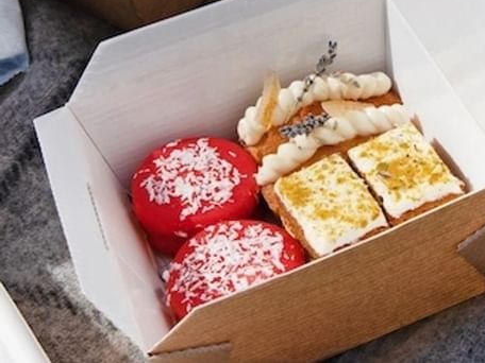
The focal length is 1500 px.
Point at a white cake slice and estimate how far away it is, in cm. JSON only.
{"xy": [404, 171], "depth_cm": 76.9}
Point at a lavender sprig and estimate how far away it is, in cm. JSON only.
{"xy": [320, 67], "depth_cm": 82.6}
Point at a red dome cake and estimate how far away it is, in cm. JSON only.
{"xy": [229, 262], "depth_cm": 75.4}
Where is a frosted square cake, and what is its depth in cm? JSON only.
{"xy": [328, 206], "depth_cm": 75.8}
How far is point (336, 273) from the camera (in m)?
0.678
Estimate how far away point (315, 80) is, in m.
0.817
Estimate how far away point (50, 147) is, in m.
0.755
